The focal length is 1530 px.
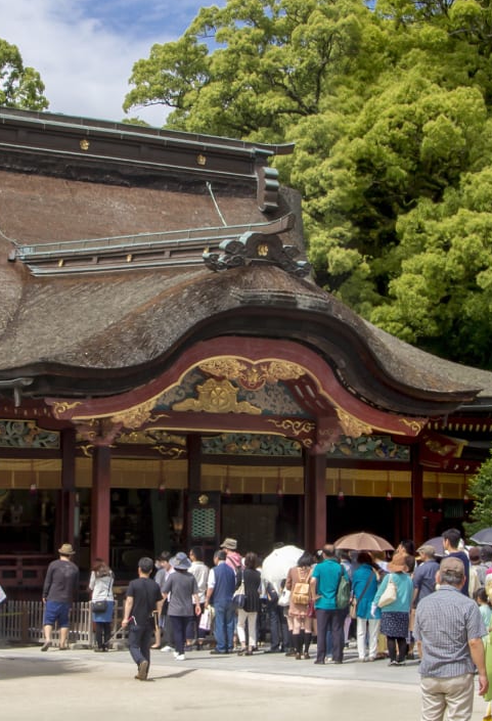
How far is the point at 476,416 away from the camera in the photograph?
3065cm

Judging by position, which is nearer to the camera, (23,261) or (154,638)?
(154,638)

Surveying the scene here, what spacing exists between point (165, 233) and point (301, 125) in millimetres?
12483

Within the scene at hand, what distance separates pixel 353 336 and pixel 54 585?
687cm

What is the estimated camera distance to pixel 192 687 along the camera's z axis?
18.1 metres

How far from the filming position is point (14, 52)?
46.7 meters

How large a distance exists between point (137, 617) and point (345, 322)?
29.3ft

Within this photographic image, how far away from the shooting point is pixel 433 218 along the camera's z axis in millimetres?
38413

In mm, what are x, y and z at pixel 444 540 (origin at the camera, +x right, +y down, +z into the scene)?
(2592, 2351, 19837)

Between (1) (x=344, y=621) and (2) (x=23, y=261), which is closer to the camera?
(1) (x=344, y=621)

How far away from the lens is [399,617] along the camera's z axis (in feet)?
68.0

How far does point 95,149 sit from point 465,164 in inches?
426

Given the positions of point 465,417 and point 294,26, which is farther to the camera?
point 294,26

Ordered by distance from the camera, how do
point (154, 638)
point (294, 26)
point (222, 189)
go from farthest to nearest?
1. point (294, 26)
2. point (222, 189)
3. point (154, 638)

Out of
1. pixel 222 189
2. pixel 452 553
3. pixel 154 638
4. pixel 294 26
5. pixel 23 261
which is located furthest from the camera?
pixel 294 26

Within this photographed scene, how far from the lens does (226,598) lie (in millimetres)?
22576

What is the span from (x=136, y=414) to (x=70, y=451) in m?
2.00

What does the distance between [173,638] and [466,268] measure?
59.2 ft

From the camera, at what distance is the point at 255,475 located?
2883cm

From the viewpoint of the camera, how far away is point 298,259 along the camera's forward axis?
31.0m

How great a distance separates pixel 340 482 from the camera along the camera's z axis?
29774 mm

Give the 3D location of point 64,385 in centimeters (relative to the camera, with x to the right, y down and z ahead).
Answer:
(-286, 39, 2420)

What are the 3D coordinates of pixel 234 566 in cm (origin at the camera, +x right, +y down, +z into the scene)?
(-17, 308, 2279)
